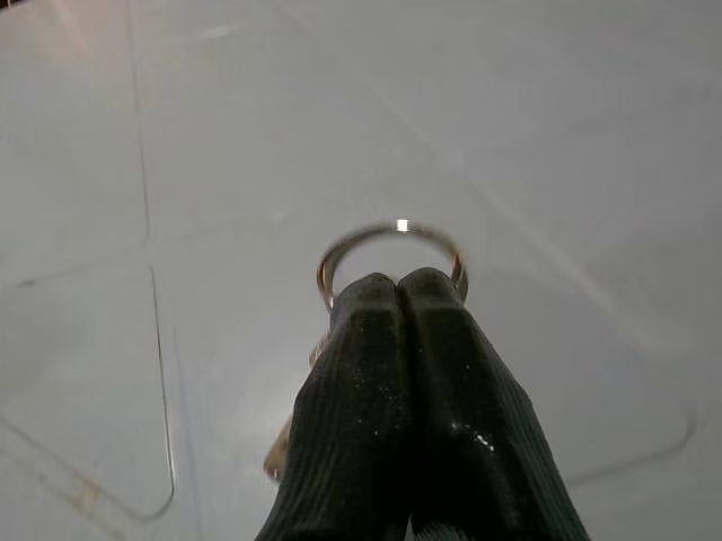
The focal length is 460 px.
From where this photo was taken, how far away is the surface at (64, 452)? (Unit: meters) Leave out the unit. 0.12
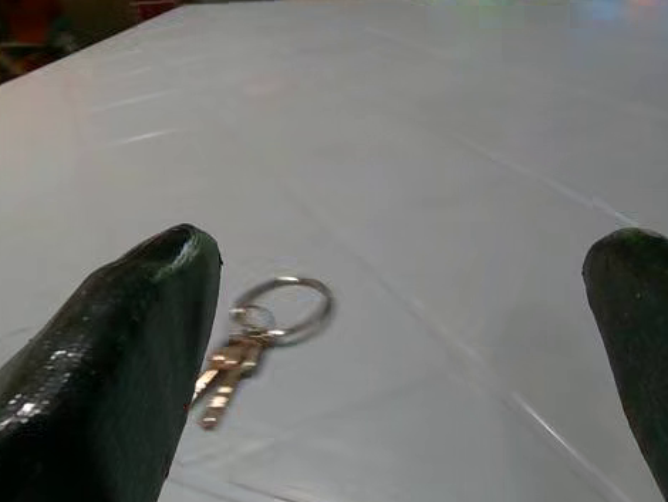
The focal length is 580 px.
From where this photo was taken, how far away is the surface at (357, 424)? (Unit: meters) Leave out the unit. 0.19
